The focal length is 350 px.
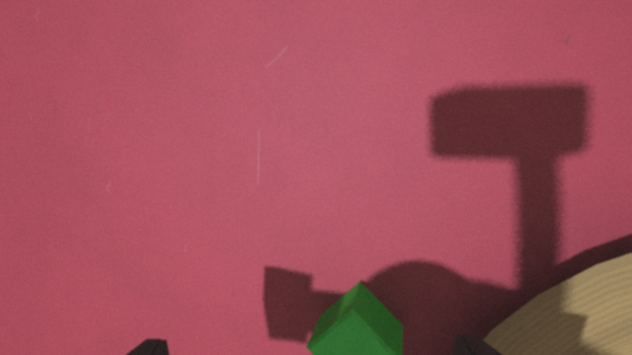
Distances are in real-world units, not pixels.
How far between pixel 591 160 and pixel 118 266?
223 millimetres

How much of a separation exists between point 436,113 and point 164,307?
0.17 meters

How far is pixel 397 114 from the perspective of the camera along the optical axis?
0.471 ft

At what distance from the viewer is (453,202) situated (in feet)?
0.47

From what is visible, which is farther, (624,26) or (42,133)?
(42,133)

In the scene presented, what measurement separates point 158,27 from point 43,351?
0.20m

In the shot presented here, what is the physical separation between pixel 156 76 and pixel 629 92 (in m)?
0.19

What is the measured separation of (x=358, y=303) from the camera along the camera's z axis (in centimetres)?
14.1

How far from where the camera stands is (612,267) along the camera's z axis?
11.8 cm

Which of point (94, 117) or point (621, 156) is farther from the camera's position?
point (94, 117)

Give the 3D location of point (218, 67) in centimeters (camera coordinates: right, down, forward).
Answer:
(-4.4, -5.0, 15.9)

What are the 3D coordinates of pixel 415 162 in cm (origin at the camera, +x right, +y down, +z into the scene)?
(4.1, -0.6, 14.5)

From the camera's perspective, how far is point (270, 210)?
0.16 meters

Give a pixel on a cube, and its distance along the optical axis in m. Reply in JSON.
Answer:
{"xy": [356, 327], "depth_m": 0.133}

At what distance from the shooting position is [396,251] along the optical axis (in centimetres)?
15.2

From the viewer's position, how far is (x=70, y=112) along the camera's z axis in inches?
7.21

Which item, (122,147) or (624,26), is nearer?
(624,26)

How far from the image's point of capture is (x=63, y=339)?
20.9cm
